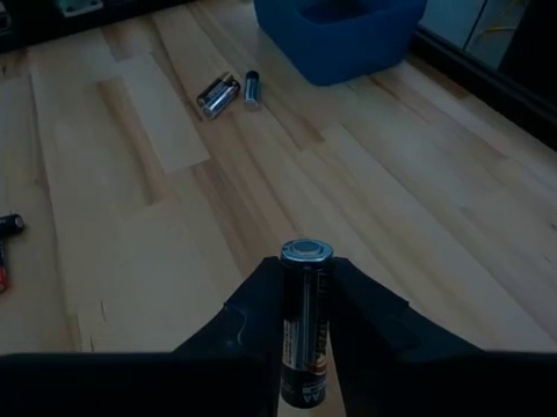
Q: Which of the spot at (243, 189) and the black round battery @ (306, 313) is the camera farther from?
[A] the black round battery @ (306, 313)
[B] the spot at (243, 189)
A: B
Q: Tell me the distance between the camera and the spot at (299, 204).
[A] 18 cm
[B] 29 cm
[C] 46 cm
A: B
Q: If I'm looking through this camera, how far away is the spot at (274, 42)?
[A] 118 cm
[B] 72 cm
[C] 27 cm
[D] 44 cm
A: D
